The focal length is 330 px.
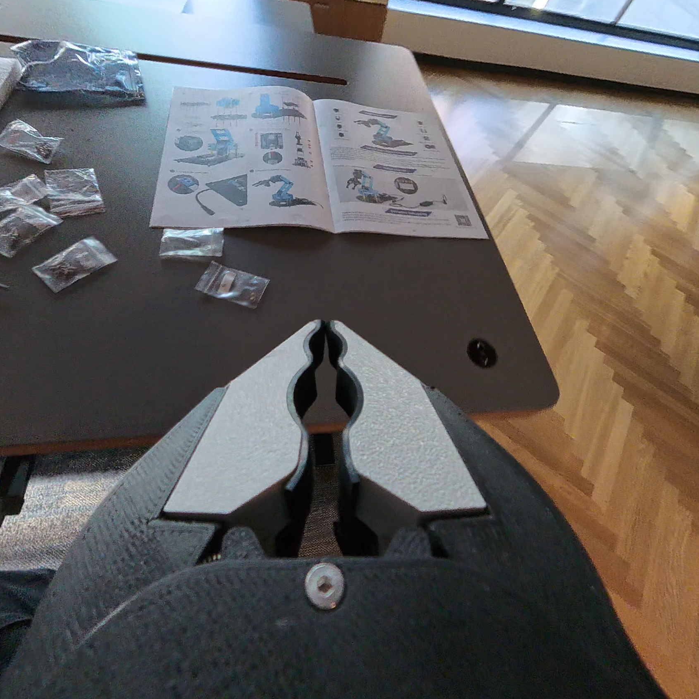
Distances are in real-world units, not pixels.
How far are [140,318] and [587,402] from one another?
6.377 ft

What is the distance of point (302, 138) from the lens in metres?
0.465

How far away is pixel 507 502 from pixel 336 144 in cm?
52.8

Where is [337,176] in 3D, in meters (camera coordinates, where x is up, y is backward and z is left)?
(0.231, -0.449, 0.020)

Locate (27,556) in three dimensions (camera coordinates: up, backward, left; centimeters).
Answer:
(-63.6, -96.2, 99.5)

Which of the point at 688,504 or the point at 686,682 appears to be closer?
the point at 686,682

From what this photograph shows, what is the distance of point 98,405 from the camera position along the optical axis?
0.262 meters

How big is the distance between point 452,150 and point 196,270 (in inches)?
17.53

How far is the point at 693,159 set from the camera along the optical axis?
322.0 centimetres

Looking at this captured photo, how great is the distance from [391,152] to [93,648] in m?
0.580

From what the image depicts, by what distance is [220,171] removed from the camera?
413mm

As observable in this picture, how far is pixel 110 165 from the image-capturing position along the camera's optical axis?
1.256 ft

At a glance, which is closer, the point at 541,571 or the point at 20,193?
the point at 541,571

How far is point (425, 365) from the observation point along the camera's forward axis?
0.346 m

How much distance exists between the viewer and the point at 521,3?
3.074m

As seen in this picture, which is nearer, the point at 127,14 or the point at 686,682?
the point at 127,14

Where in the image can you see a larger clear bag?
(79, 69)

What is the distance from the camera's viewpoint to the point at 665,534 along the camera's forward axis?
4.757ft

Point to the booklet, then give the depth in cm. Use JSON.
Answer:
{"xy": [316, 162], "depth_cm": 45.2}
